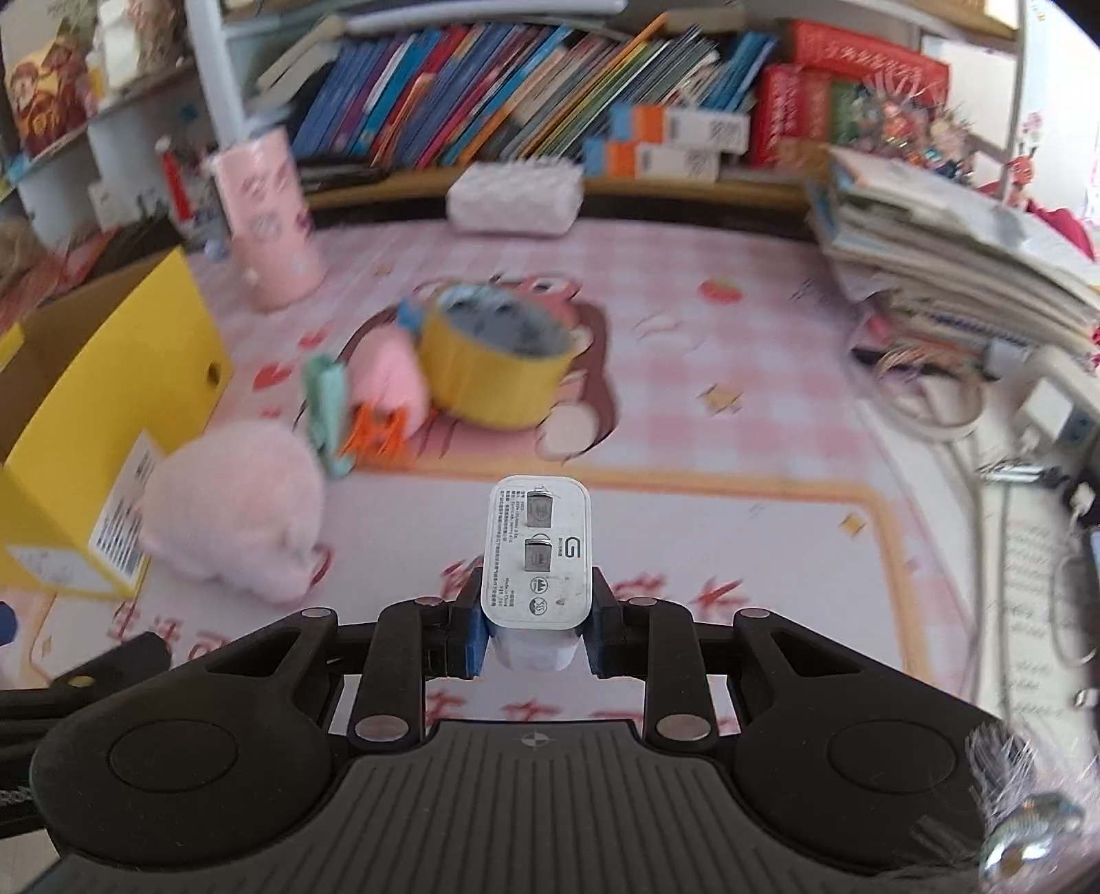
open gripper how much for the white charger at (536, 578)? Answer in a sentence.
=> The width of the white charger at (536, 578) is 2.5 cm.
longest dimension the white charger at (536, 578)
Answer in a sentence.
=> From one end to the other, the white charger at (536, 578) is roughly 4.8 cm.
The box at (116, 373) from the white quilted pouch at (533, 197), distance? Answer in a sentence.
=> The distance from the box at (116, 373) to the white quilted pouch at (533, 197) is 36.5 cm.
